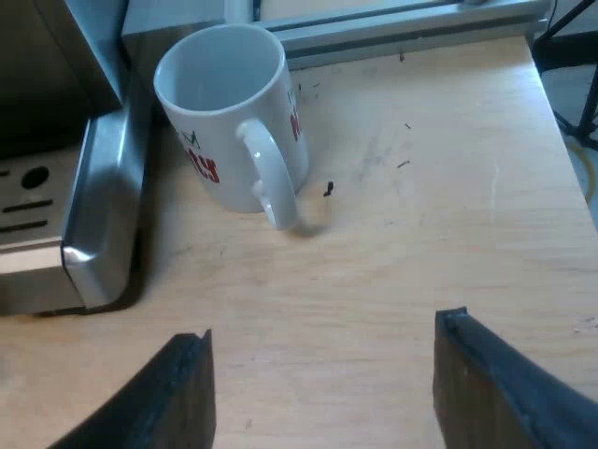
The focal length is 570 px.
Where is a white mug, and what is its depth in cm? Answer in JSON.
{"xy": [234, 112], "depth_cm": 32.0}
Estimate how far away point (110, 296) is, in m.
0.355
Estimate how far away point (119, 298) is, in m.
0.376
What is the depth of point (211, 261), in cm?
38.0
